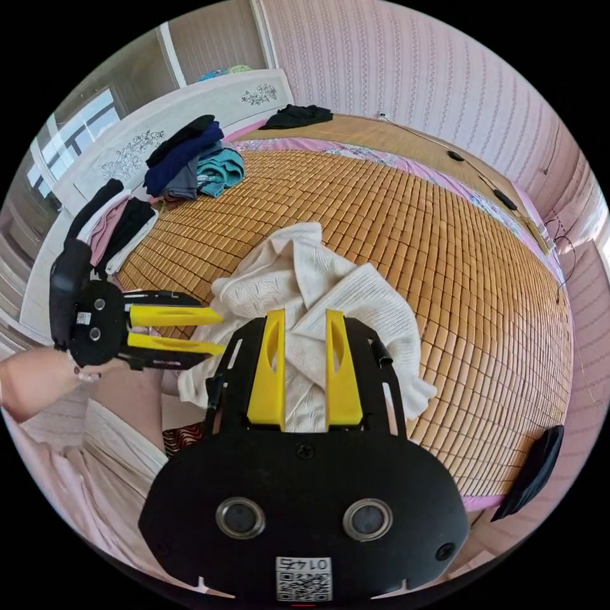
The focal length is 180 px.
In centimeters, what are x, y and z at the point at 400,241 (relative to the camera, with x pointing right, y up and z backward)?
(23.4, 17.8, -39.0)

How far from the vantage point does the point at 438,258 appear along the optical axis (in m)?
0.36

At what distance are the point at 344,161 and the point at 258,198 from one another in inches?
16.09

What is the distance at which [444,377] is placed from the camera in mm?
268

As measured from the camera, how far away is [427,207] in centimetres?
43.5

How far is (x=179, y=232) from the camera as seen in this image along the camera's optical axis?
1.601 ft

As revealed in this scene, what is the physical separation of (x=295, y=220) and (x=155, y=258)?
48.8 cm

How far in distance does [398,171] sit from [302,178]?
0.39 metres

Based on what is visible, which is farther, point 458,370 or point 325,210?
point 325,210

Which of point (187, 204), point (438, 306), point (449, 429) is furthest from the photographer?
point (187, 204)

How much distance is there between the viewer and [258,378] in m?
0.07

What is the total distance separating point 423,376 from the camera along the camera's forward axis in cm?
27.4

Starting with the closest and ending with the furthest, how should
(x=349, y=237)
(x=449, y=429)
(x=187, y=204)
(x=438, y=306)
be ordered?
1. (x=449, y=429)
2. (x=438, y=306)
3. (x=349, y=237)
4. (x=187, y=204)

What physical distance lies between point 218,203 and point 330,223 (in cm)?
41.4

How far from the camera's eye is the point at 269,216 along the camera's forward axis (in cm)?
45.9

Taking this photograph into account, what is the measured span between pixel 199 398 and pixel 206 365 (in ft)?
0.26

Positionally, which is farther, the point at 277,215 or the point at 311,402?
the point at 277,215

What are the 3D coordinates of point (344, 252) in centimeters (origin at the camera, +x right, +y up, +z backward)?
(8.7, 13.7, -39.1)

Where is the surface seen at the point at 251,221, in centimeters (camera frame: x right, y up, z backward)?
(-15.7, 25.9, -45.9)

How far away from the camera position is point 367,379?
0.07 m

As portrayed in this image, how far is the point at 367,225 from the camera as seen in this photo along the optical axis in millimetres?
417

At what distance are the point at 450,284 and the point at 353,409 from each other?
0.43 metres

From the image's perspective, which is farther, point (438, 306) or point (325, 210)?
point (325, 210)
